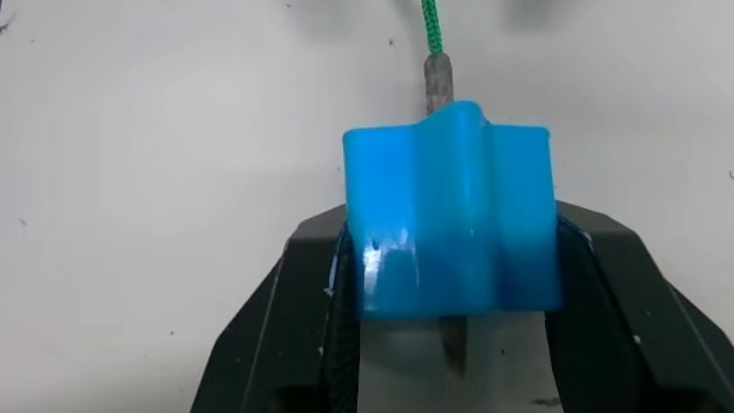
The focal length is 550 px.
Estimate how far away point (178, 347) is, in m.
0.093
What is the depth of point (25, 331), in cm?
9.2
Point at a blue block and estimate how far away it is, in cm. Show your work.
Location: (451, 199)
Edges: (347, 216), (554, 203)
Size in pixels = √((554 − 347)² + (216 − 203)²) = 207 px
True size ≈ 3.1 cm
Distance = focal length × true size ÷ size in pixels = 550 × 3.1 ÷ 207 = 8.2 cm
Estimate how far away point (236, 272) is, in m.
0.097
